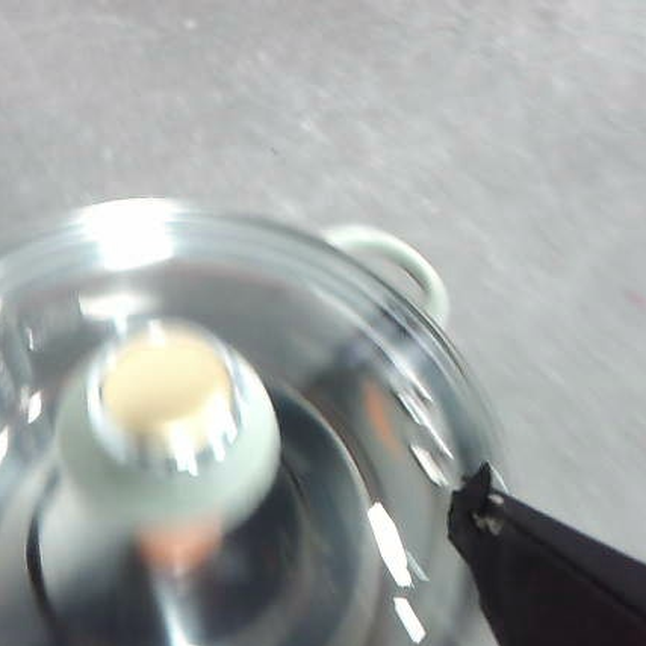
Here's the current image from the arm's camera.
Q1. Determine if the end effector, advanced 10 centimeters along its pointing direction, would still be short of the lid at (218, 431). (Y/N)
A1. N

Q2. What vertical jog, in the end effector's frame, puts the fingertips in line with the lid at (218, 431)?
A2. 2.3 centimeters down

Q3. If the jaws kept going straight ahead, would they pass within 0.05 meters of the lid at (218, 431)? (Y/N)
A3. Y

